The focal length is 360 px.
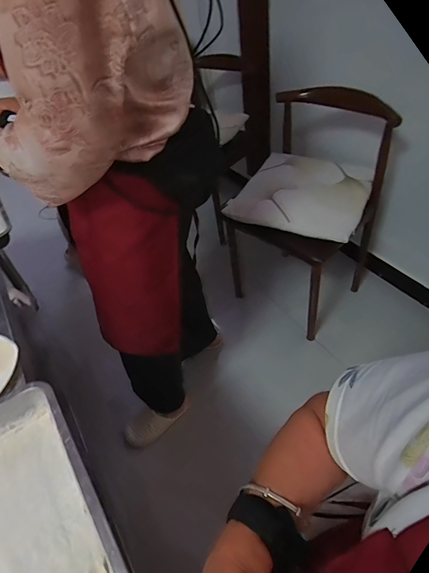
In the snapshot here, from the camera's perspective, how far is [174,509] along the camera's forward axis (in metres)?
1.390

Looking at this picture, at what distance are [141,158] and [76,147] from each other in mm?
115

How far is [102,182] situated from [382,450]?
1.727 ft

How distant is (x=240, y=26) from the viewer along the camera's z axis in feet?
4.579

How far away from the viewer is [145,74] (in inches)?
19.79

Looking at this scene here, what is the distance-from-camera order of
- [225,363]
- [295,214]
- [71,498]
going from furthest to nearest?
[225,363]
[295,214]
[71,498]

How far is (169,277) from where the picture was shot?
2.433 ft

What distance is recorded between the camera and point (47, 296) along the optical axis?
1.479 metres

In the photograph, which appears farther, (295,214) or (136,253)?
(295,214)

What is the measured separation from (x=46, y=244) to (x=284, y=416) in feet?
3.660

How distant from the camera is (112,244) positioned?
0.685m

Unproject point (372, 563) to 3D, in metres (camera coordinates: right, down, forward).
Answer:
(0.115, 0.201, 0.263)

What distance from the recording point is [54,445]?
51.3 cm

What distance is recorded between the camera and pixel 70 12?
15.52 inches

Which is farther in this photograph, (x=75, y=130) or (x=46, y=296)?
(x=46, y=296)

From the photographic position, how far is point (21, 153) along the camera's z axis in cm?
48.5

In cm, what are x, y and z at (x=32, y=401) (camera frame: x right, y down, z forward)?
(-27.8, 17.5, 55.2)

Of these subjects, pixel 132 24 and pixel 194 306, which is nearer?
pixel 132 24

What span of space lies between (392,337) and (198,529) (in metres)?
1.024

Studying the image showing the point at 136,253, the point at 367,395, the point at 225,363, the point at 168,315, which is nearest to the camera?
the point at 367,395

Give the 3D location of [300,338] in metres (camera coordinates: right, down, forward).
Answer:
(0.301, 0.183, 1.270)

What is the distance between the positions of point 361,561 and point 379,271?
50.84 inches

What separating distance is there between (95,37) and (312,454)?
20.46 inches
